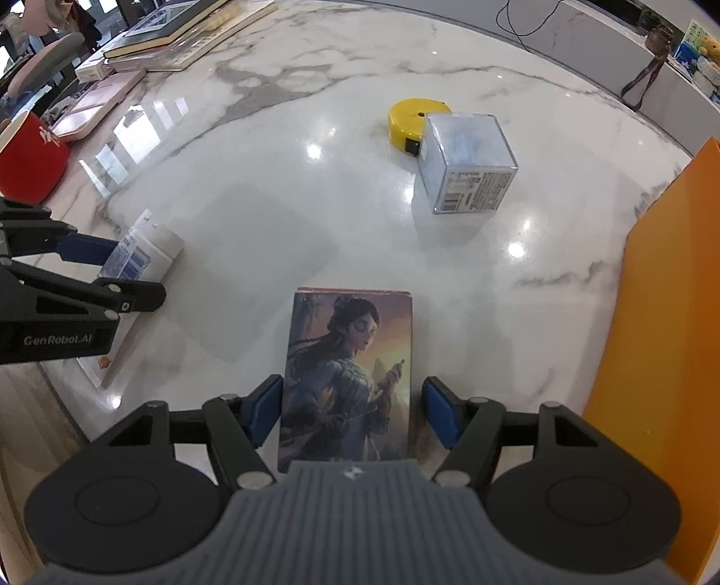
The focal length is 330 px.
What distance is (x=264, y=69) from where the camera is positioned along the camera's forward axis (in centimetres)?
27.8

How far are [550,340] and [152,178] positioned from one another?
310 mm

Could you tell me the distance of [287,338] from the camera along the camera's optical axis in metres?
0.18

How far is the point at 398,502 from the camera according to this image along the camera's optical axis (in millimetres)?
47

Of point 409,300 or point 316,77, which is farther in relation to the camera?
point 316,77

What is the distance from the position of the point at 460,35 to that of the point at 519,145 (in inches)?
8.61

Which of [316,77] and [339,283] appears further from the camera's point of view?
[316,77]

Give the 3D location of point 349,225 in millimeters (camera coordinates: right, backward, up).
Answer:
(-3, -200, 46)

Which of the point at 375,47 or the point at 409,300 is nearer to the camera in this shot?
the point at 409,300

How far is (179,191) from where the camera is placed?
220mm

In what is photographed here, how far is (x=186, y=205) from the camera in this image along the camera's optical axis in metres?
0.21

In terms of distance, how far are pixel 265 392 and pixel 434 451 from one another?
0.09 meters

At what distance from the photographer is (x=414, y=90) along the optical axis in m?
0.25

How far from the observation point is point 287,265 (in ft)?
0.63

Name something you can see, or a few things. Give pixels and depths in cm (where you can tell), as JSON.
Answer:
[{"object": "painted woman", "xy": [349, 377], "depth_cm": 13.0}, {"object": "orange bin", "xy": [666, 323]}]

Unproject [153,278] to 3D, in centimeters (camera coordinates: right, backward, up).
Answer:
(-12.0, -17.6, 1.5)

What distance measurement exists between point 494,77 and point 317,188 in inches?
9.15

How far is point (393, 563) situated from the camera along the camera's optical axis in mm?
35
